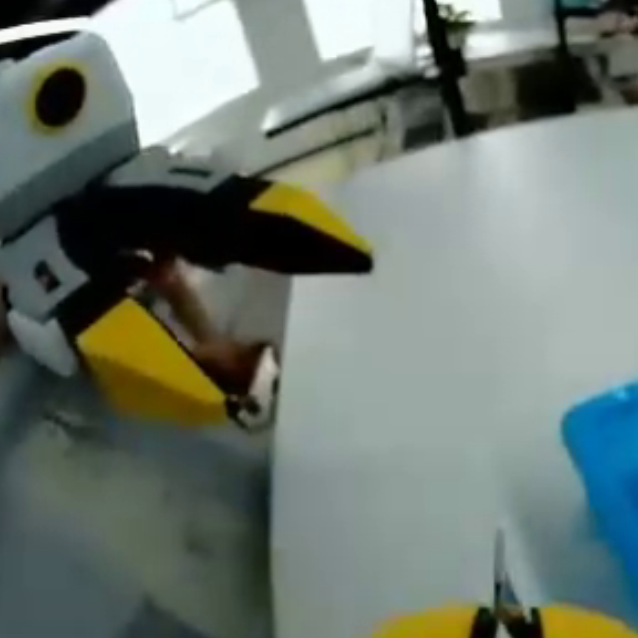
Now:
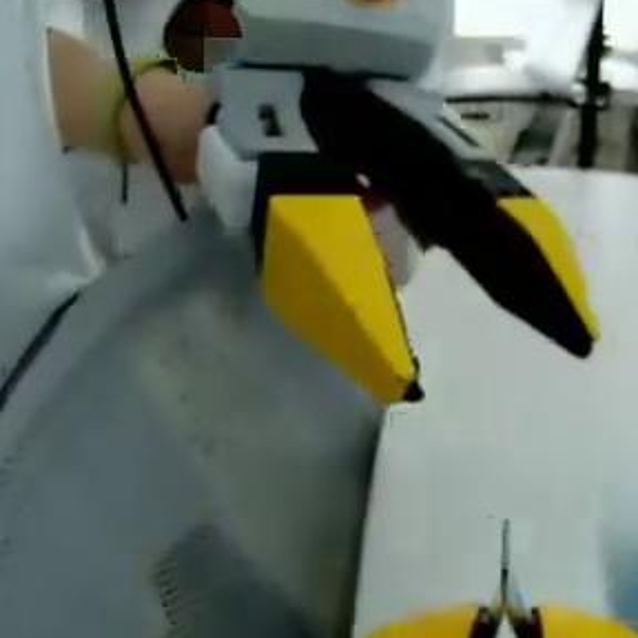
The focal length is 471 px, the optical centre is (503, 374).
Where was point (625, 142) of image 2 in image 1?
[515, 105]
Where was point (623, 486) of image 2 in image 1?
[537, 451]
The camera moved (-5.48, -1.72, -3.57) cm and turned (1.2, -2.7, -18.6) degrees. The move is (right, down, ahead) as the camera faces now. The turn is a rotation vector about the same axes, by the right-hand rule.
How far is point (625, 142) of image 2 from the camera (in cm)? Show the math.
Match in image 1: (515, 105)
Lens distortion: too large to triangulate
Estimated depth ~ 237.4 cm
